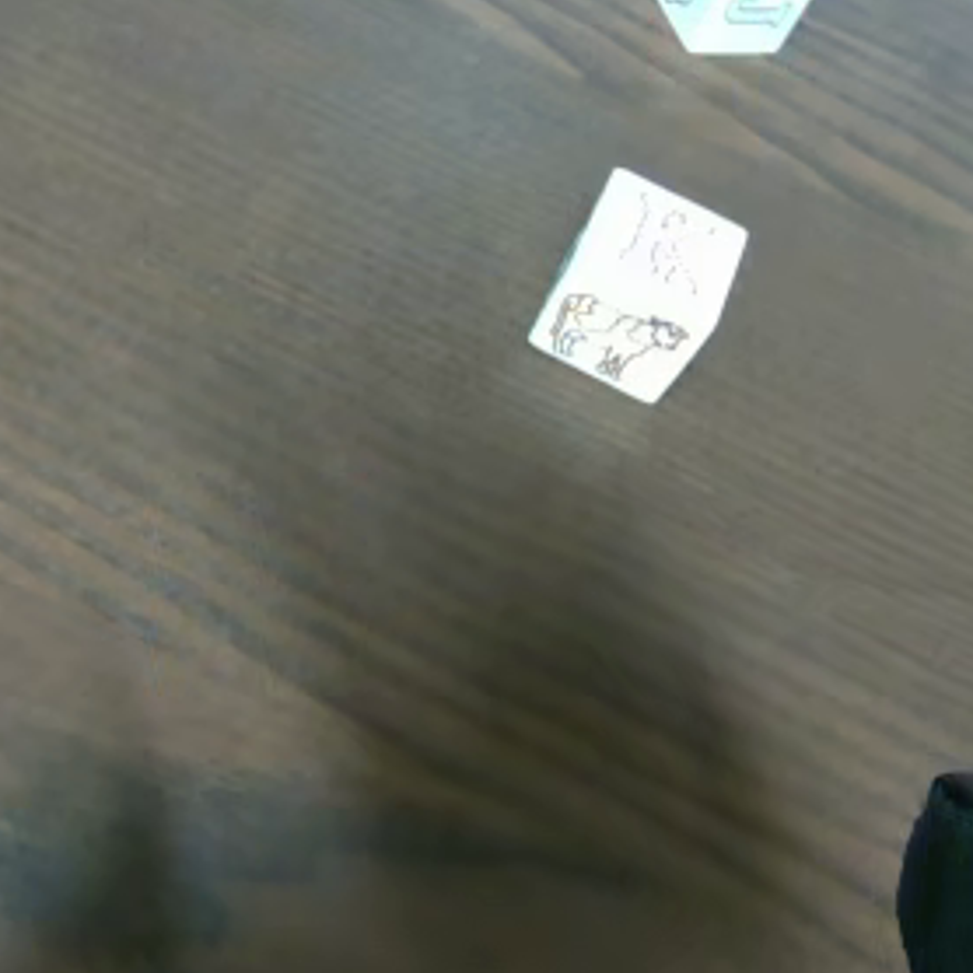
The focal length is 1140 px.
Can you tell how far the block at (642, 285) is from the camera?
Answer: The camera is 21.9cm from the block at (642, 285).
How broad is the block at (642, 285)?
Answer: 3.1cm, roughly.
